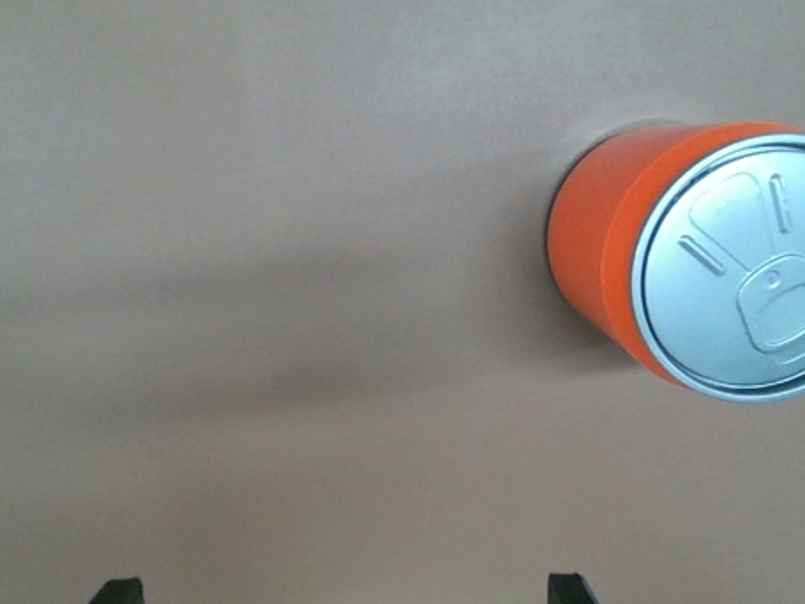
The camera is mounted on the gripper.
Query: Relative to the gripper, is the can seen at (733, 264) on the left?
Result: No
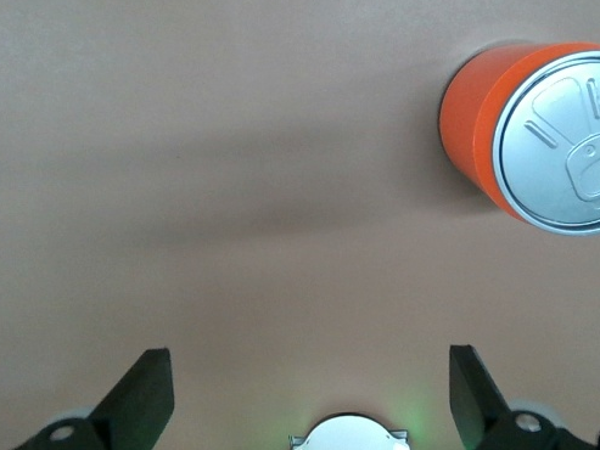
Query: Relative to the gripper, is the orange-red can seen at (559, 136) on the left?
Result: No
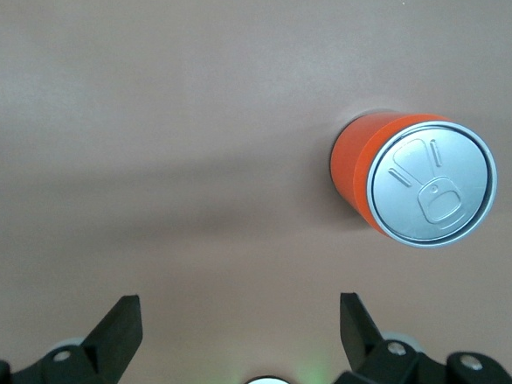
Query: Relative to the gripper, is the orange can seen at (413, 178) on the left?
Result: No
